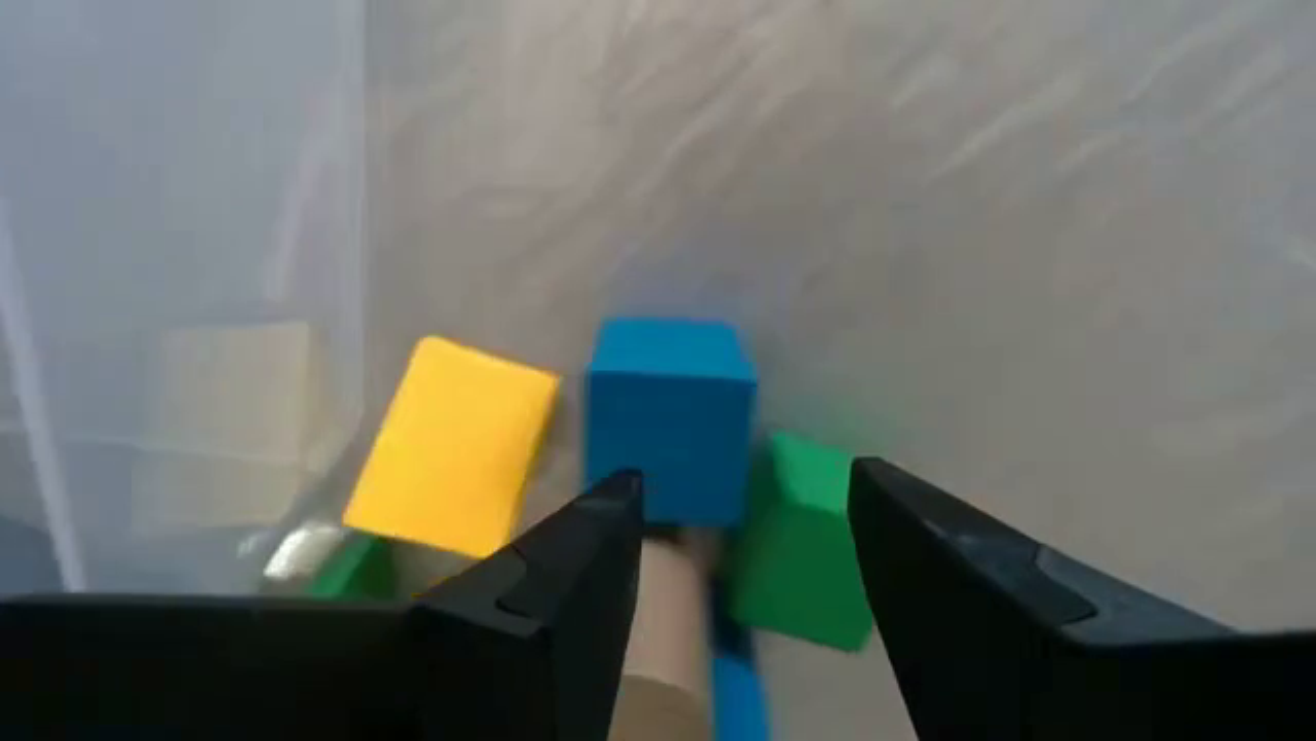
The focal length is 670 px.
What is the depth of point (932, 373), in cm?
14.8
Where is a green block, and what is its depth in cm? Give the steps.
Location: (796, 585)
Edge pixels: (791, 635), (835, 449)
Apparent span = √((835 - 791)² + (635 - 449)²) = 191 px
Real span ≈ 4.1 cm
Distance from the camera = focal length · real span / apparent span = 670 · 4.1 / 191 = 14.4 cm
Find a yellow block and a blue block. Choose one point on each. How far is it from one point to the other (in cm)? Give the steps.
Yellow block: pixel (441, 486), depth ≈ 13.1 cm
Blue block: pixel (669, 377), depth ≈ 11.4 cm
Offset in the image plane ≈ 5.0 cm
Depth offset = 13.1 - 11.4 = 1.7 cm
Straight-line distance = √(offset in the image plane² + depth offset²) = √(5.0² + 1.7²) = 5.3 cm
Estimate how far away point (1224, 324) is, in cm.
14.4
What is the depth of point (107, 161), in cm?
12.9
